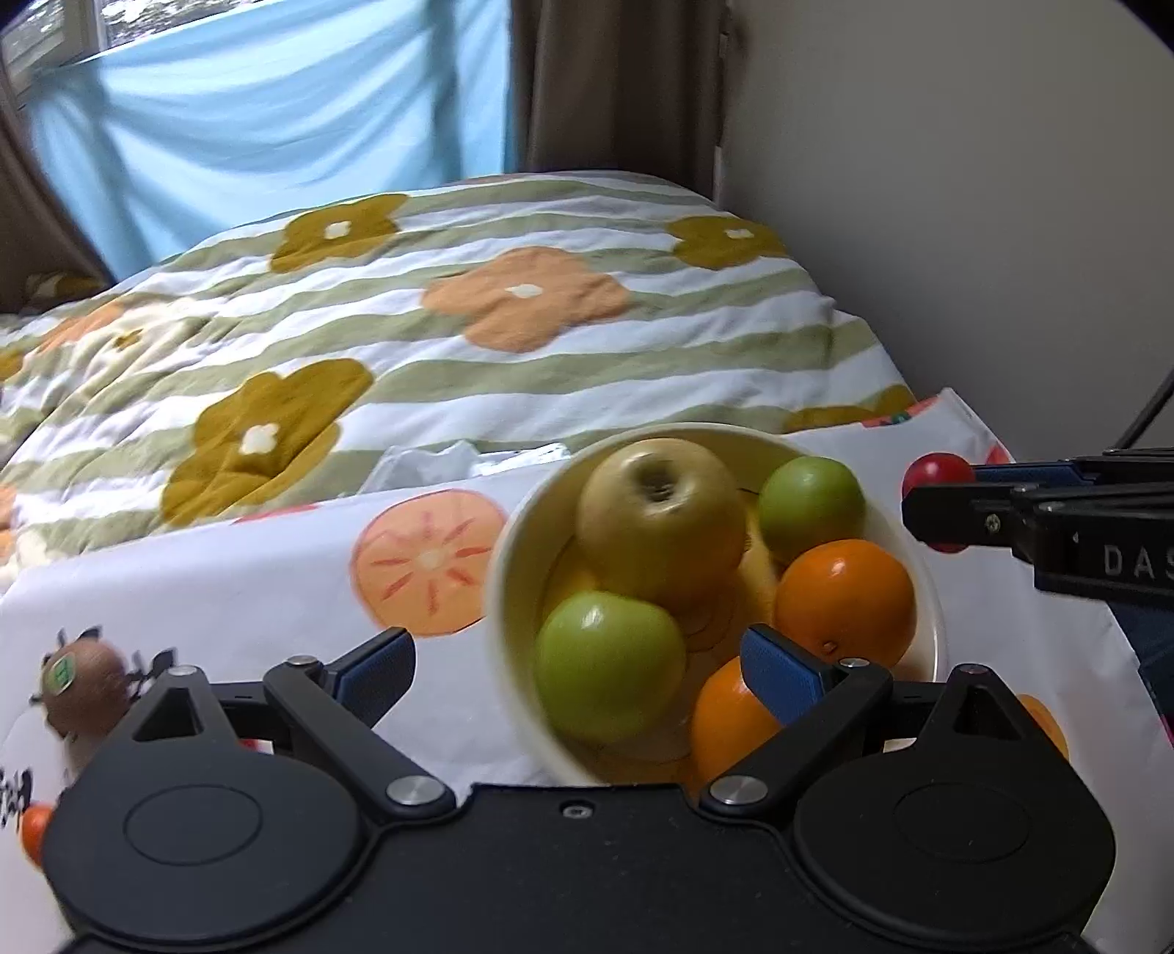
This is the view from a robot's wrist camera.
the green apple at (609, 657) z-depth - 0.177 m
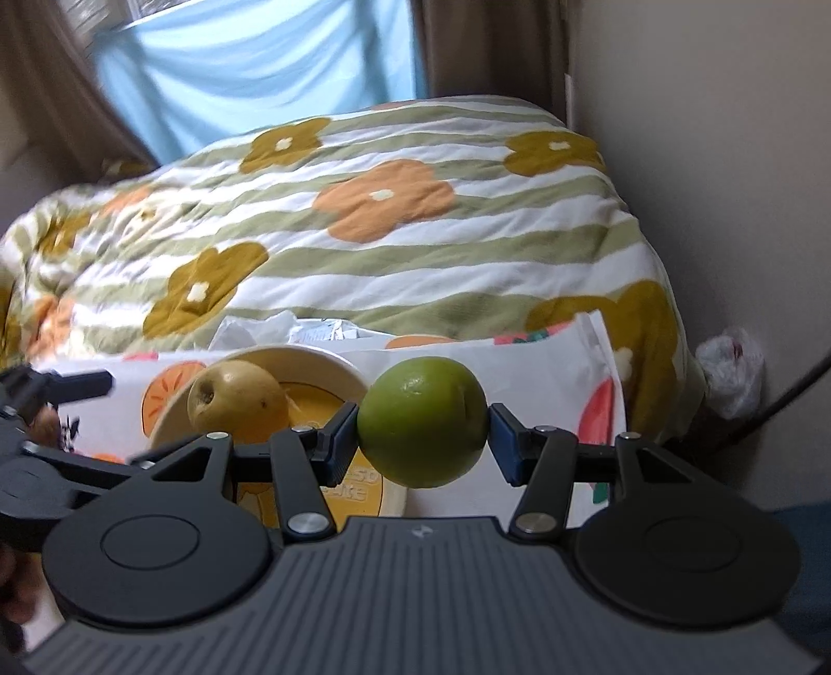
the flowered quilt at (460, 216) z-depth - 0.699 m
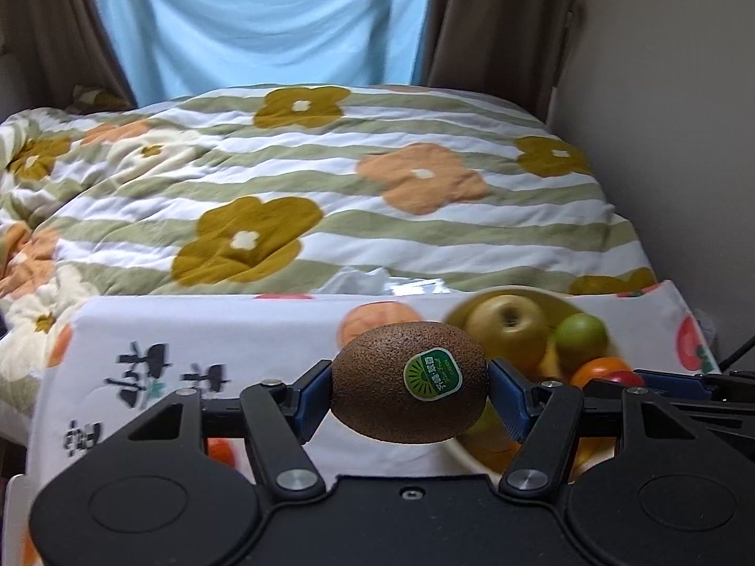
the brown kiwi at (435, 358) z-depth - 0.130 m
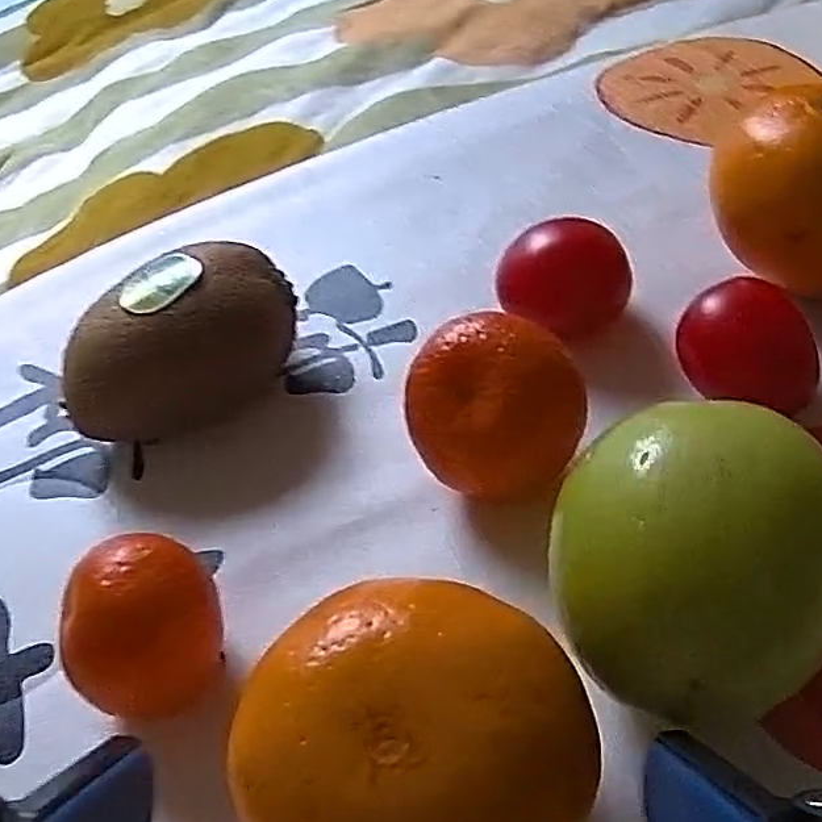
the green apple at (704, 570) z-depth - 0.142 m
